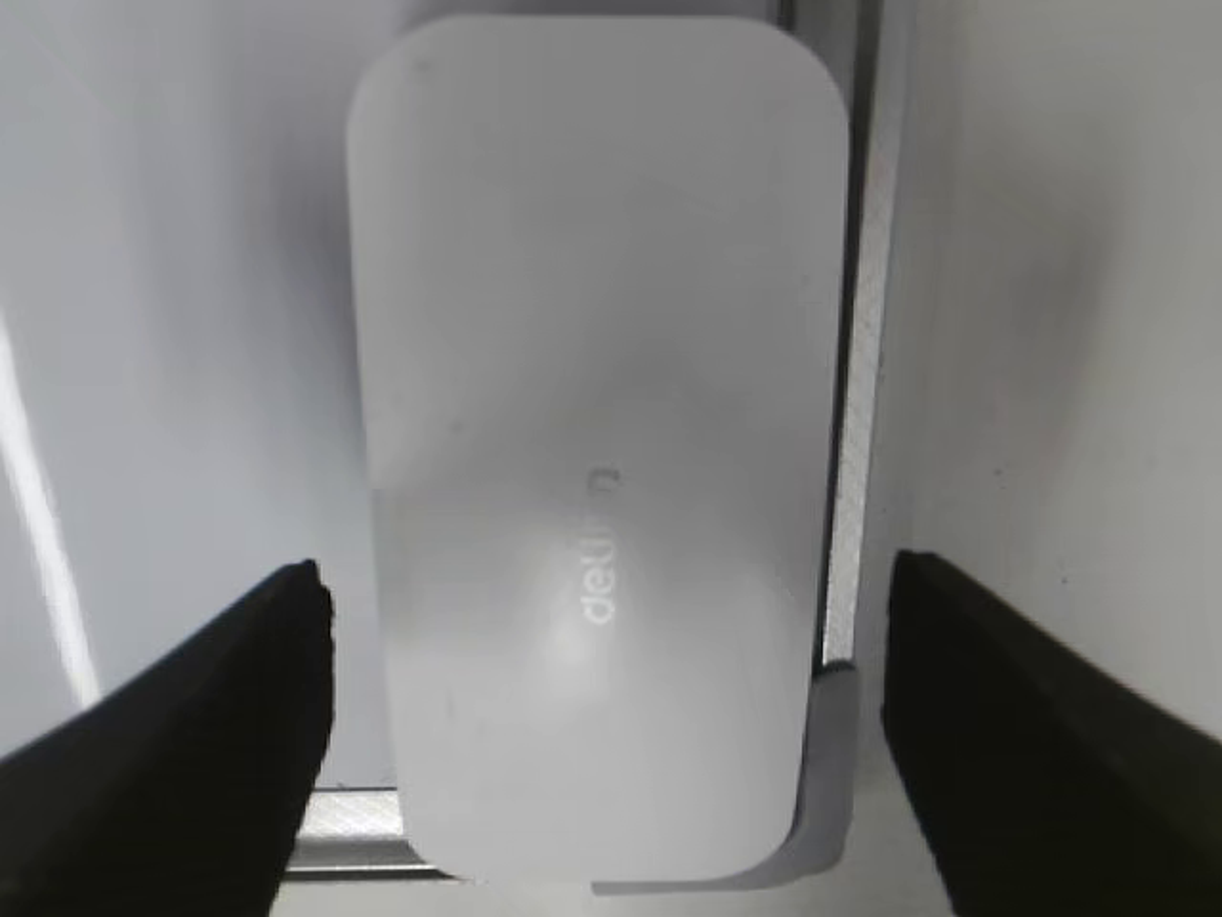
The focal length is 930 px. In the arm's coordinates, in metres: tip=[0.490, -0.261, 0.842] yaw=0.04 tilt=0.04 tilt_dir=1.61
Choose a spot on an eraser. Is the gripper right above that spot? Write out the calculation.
Eraser: pixel (602, 383)
Spot straight below the gripper: (604, 572)
Error right in the picture ≈ 0.000 m
Error up in the picture ≈ 0.027 m
Picture right, in the arm's axes = (cos(yaw), sin(yaw)) = (cos(0.04), sin(0.04)) = (0.999, 0.040)
Picture up, in the arm's axes = (-sin(yaw), cos(yaw)) = (-0.040, 0.999)
Move = error right · picture right + error up · picture up = 0.000 · (0.999, 0.040) + 0.027 · (-0.040, 0.999) = (-0.001, 0.027) m
New position = tip + move = (0.490, -0.261) + (-0.001, 0.027) = (0.489, -0.234) m
Length of the move = √((-0.001)² + 0.027²) = 0.027 m
Lined up (within 0.02 m)? 0.027 ≥ 0.02, so no
